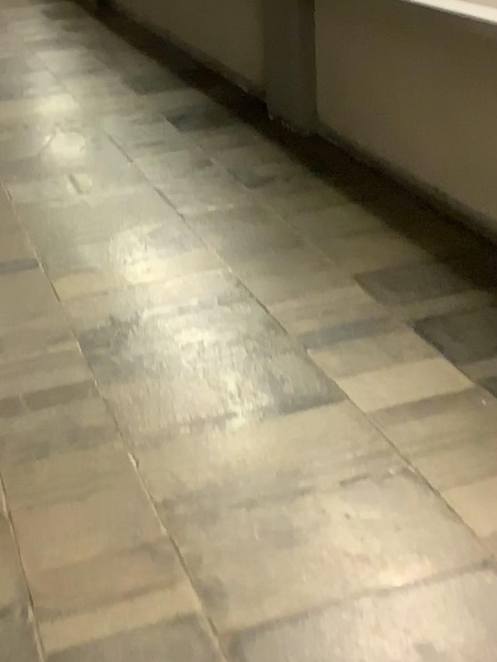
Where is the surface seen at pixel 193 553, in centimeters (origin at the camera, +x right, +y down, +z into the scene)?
(-11, 45, 222)

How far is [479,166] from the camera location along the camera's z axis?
11.9 feet

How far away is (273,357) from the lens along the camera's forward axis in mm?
2987

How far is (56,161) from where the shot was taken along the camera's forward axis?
4.62 metres

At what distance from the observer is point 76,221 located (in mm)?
3971

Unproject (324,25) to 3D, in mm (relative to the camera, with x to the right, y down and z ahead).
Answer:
(328, -1317, 4530)

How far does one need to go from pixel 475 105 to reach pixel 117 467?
1848 millimetres

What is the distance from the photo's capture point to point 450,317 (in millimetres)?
3180

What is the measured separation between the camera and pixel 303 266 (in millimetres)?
3540

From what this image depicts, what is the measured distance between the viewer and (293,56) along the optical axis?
4.70 m

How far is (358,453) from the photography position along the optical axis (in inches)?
99.9

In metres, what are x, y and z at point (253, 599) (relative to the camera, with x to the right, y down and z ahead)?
(0.01, 0.51, 2.10)

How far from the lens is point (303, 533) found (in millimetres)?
2275
